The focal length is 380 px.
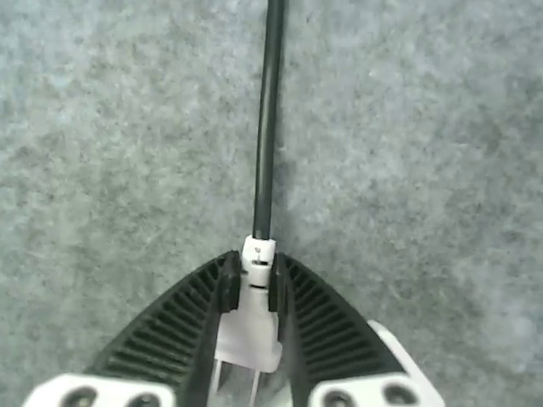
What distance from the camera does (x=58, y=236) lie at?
0.409ft

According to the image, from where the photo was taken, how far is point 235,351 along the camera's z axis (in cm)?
12.0

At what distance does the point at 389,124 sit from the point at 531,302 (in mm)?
73

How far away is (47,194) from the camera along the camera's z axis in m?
0.12

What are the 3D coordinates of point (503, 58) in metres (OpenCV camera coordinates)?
(0.074, -0.044, 0.121)

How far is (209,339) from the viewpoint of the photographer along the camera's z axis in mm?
96

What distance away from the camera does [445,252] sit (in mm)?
123

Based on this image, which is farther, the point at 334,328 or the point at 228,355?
the point at 228,355

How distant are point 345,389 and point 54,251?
10.0cm

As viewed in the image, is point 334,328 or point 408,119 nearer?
point 334,328

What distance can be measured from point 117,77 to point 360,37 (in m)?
0.08

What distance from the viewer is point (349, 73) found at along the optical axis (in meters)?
0.12

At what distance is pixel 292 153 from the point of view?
12.3 cm

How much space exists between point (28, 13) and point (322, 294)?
0.13m

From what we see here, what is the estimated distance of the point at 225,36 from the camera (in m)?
0.12

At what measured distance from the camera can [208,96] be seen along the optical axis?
0.12m

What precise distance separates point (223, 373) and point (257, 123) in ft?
0.26

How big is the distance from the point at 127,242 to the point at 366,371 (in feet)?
0.27

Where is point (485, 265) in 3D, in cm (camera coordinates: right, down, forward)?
(7.0, 2.1, 12.3)

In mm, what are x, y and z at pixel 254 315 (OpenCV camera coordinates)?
(-4, 36, 119)

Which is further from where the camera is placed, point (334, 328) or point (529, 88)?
point (529, 88)
